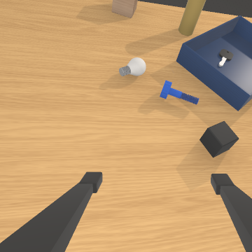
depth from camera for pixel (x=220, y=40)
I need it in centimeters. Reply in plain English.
Along the camera's viewing axis, pixel (x=220, y=40) is 44.2 centimeters out.
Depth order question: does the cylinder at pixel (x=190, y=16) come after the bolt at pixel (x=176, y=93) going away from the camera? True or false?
True
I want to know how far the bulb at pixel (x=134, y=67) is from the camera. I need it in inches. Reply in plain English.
Along the camera's viewing axis, the bulb at pixel (x=134, y=67) is 13.3 inches out.
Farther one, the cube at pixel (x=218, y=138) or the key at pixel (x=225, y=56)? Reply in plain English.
Of the cube at pixel (x=218, y=138) and the key at pixel (x=225, y=56), the camera is farther from the key.
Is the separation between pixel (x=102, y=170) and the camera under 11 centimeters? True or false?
False
